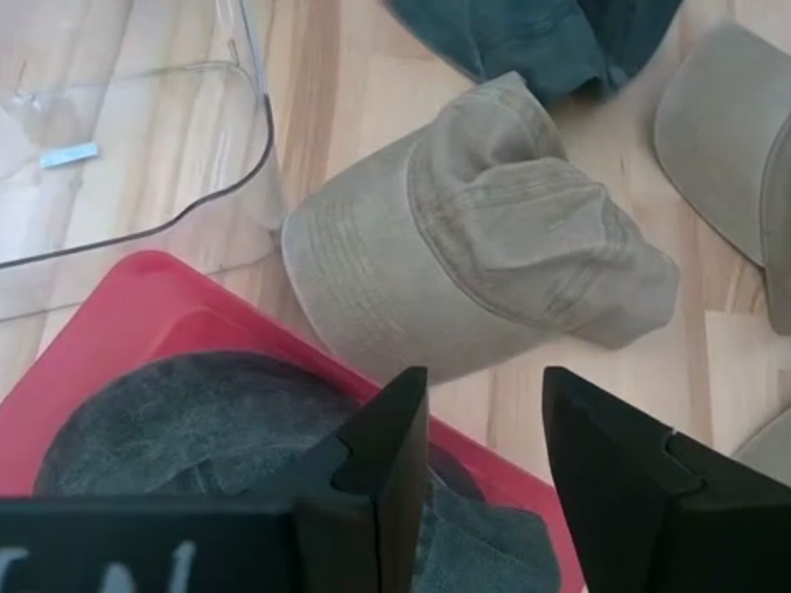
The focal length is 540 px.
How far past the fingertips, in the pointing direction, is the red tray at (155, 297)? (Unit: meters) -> Roughly 0.190 m.
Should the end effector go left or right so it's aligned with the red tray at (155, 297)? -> Left for the red tray at (155, 297).
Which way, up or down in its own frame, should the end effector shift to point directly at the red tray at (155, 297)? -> Move down.
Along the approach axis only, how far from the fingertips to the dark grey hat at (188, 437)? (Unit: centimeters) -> About 11.4 cm.
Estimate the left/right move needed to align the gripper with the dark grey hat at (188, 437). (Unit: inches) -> Just about 5.0 in to the left.
